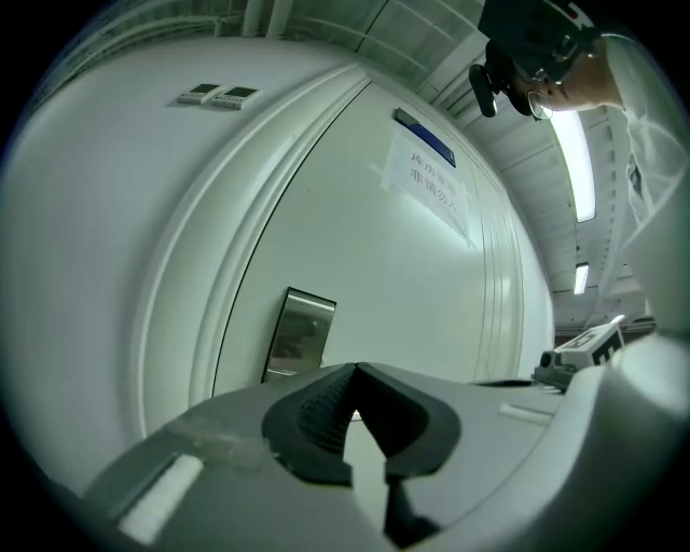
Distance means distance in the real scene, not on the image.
1. Tell me the distance between pixel (363,330) and pixel (402,279).
0.111 m
2. Which is the more distant of pixel (402,279) and pixel (316,328)?
pixel (402,279)
3. Are the camera and pixel (251,245) more than 0.3 m apart? Write 1 for yes and 0 for no.
0
4. Check which of pixel (363,330) and pixel (304,328) is farther from the camera.
pixel (363,330)
5. Distance of pixel (468,370) from the lens?
0.318 m
